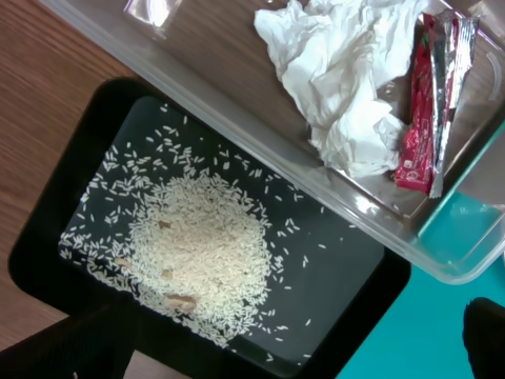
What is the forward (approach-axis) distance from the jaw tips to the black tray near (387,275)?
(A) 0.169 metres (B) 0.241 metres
A
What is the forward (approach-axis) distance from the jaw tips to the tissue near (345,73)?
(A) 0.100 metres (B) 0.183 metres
B
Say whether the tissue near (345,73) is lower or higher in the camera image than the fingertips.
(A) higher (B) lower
A
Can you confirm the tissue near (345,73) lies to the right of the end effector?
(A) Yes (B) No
A
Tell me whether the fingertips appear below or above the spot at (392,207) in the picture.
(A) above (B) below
B
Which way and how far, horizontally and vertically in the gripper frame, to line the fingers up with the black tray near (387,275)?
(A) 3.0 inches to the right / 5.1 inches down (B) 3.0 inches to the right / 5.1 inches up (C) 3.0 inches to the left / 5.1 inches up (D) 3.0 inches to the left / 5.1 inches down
A
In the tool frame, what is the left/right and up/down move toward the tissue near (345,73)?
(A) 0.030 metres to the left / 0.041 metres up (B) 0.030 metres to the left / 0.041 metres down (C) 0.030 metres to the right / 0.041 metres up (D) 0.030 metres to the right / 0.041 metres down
C
